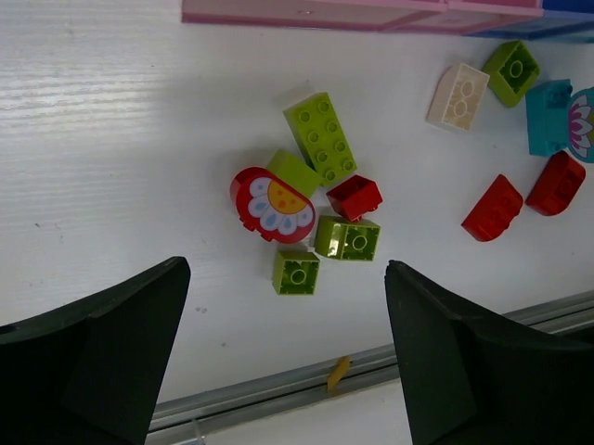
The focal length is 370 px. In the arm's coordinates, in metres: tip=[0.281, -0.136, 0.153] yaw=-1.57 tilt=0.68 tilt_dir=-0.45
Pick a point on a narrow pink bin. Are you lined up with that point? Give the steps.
Narrow pink bin: pixel (327, 14)
Where the gripper would land, going straight down: (234, 207)
Gap right in the picture ≈ 0.059 m
Gap up in the picture ≈ 0.122 m
Picture right, in the arm's axes = (cos(yaw), sin(yaw)) = (cos(-1.57), sin(-1.57)) = (0.001, -1.000)
Picture up, in the arm's axes = (-sin(yaw), cos(yaw)) = (1.000, 0.001)
Move = gap right * picture right + gap up * picture up = 0.059 * (0.001, -1.000) + 0.122 * (1.000, 0.001) = (0.122, -0.059) m
New position = tip + move = (0.281, -0.136) + (0.122, -0.059) = (0.403, -0.195) m
Distance to move = sqrt(0.122^2 + (-0.059)^2) = 0.136 m
Lined up (within 0.02 m)? 0.136 >= 0.02, so no
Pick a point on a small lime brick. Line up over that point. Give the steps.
Small lime brick: pixel (295, 266)
Where the gripper would land, going straight down: (234, 207)
Gap right in the picture ≈ 0.048 m
Gap up in the picture ≈ -0.055 m
Picture right, in the arm's axes = (cos(yaw), sin(yaw)) = (cos(-1.57), sin(-1.57)) = (0.001, -1.000)
Picture up, in the arm's axes = (-sin(yaw), cos(yaw)) = (1.000, 0.001)
Move = gap right * picture right + gap up * picture up = 0.048 * (0.001, -1.000) + (-0.055) * (1.000, 0.001) = (-0.055, -0.048) m
New position = tip + move = (0.281, -0.136) + (-0.055, -0.048) = (0.226, -0.184) m
Distance to move = sqrt((-0.055)^2 + (-0.048)^2) = 0.073 m
Lined up to begin with (within 0.02 m)? 0.073 >= 0.02, so no
